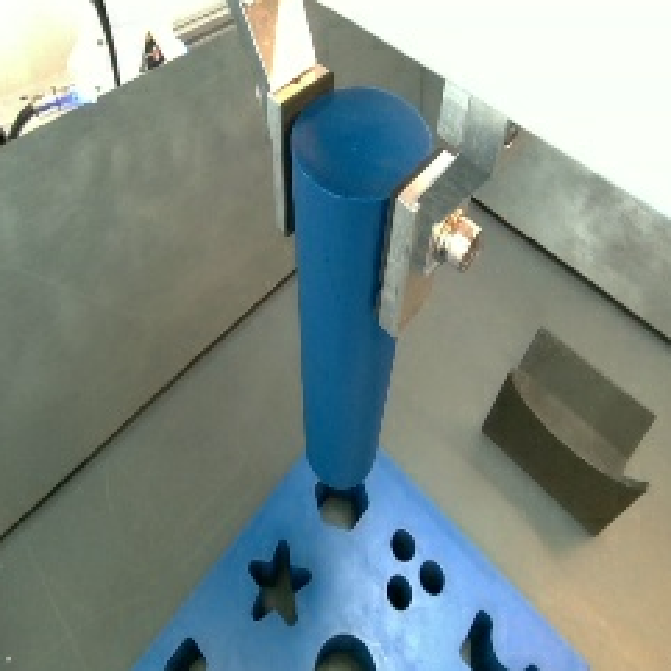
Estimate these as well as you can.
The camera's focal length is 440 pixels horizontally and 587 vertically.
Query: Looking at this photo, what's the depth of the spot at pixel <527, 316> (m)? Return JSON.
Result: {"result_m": 0.529}
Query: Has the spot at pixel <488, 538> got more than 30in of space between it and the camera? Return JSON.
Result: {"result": false}
